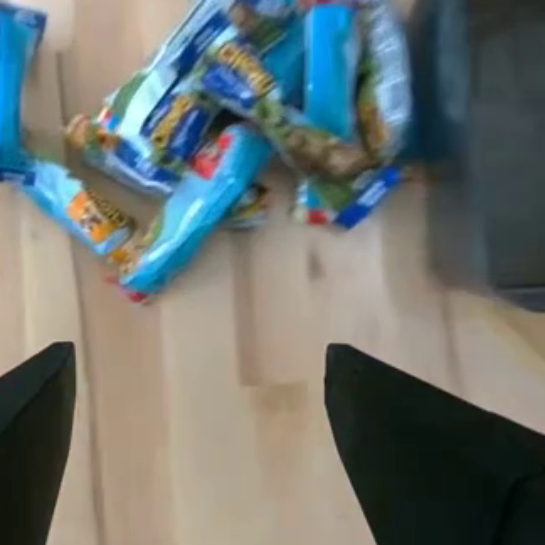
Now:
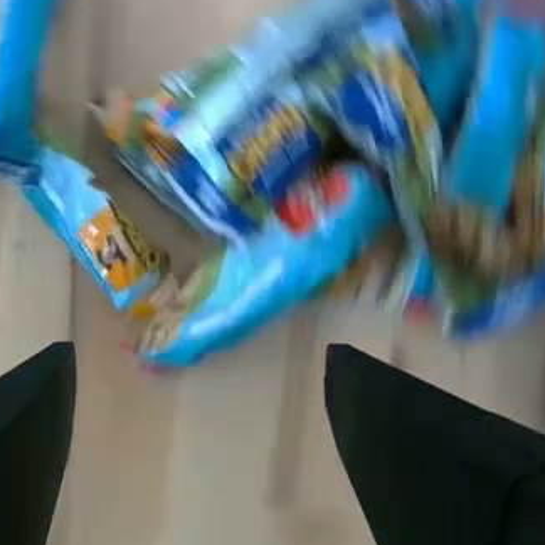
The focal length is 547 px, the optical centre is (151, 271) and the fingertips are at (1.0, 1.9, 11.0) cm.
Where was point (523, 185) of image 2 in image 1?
[365, 113]
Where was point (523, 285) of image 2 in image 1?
[380, 179]
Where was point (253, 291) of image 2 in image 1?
[186, 223]
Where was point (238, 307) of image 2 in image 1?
[178, 235]
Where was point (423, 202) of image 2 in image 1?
[283, 139]
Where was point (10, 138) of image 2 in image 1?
[9, 155]
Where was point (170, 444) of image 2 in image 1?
[162, 352]
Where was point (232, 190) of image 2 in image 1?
[158, 158]
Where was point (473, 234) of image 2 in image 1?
[322, 151]
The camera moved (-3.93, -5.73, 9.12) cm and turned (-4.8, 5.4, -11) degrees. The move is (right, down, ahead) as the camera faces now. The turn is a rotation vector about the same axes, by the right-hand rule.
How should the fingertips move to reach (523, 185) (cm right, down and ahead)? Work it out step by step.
In image 1: (365, 113)
Lens distortion: small
With the camera's turn undone = (365, 113) rotated by (4.8, -5.4, 11) degrees = (342, 108)
Parallax in x = 342 - 523 = -181 px
Pixels from centre = 342 - 151 = 191 px
Depth = (focal length * move right - pixels from centre * move ahead) / parallax = (547 * (-3.93) - 191 * 9.12) / (-181) = (-2149.71 - 1741.92) / (-181) = -3891.63 / (-181) = 21.5 cm
Right of the camera ~ 14.9 cm
Down from the camera ~ -3.4 cm
From the fingertips = (right, down, depth) - fingertips = (14.9, -3.4, 21.5) - (1.0, 1.9, 11.0) = (13.9, -5.3, 10.5) cm
If I closed now, would that point be between the fingertips? no
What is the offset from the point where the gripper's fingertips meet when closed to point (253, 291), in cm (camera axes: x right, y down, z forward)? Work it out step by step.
In image 1: (186, 223)
Lens distortion: small
With the camera's turn undone = (186, 223) rotated by (4.8, -5.4, 11) degrees = (148, 179)
Parallax in y = 179 - 291 = -112 px
Pixels from centre = 179 - 271 = -92 px
Depth = (focal length * move down - pixels from centre * move ahead) / parallax = (547 * (-5.73) - (-92) * 9.12) / (-112) = (-3134.31 - (-839.04)) / (-112) = -2295.27 / (-112) = 20.5 cm
Right of the camera = (x - centre x) * depth / focal length = (253 - 151) * 20.5 / 547 = 3.8 cm
Down from the camera = (y - centre y) * depth / focal length = (291 - 271) * 20.5 / 547 = 0.7 cm
From the fingertips = (right, down, depth) - fingertips = (3.8, 0.7, 20.5) - (1.0, 1.9, 11.0) = (2.8, -1.2, 9.5) cm
If I closed now, would that point be between the fingertips? no
